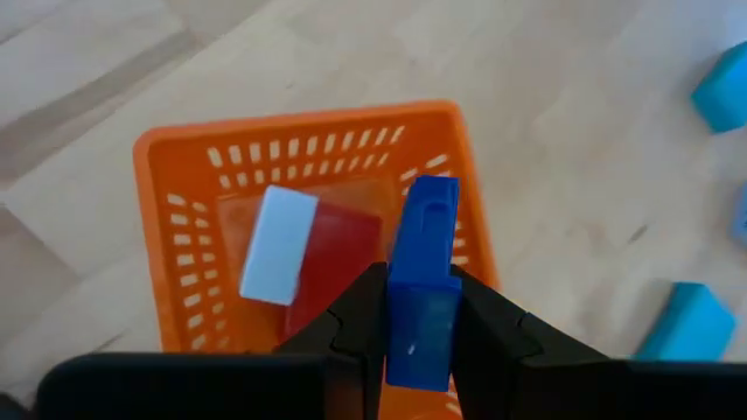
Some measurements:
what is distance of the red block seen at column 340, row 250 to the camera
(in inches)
approximately 6.2 in
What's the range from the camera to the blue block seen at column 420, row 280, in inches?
approximately 3.2 in
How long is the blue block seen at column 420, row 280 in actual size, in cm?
approximately 5.1 cm
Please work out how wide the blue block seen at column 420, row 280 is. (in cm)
approximately 1.6 cm
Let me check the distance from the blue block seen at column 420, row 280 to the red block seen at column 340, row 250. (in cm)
approximately 7.9 cm
